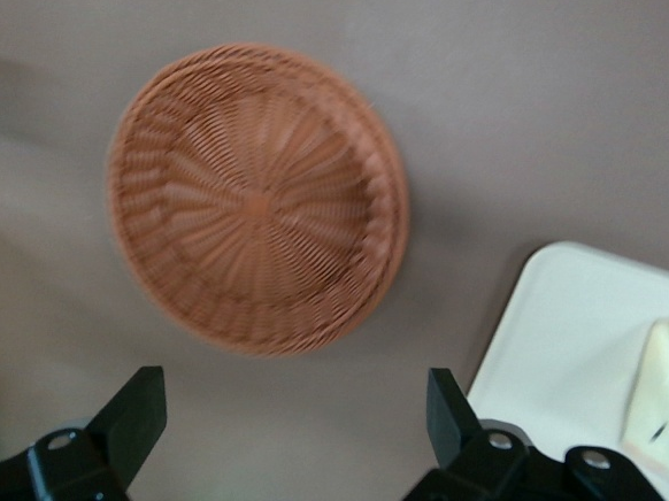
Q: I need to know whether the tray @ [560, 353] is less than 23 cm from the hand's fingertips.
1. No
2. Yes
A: 1.
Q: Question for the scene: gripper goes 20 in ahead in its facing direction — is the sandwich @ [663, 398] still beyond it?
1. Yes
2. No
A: 2.
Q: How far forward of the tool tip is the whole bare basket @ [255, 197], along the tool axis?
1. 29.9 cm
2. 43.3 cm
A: 1.
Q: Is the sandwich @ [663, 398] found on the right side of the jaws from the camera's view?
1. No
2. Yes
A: 2.
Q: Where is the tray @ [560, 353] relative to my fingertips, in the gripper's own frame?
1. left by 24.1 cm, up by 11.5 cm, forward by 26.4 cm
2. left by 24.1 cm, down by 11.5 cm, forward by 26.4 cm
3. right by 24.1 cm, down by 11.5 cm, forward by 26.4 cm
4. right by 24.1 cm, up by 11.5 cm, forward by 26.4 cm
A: 3.
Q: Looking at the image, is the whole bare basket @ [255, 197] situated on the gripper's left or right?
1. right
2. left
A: 2.
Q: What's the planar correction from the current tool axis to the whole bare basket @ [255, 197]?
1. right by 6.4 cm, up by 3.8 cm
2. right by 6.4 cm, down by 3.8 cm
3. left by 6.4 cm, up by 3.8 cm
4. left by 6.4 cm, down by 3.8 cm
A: 3.
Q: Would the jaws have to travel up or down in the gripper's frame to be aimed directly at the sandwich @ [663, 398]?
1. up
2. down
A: 2.
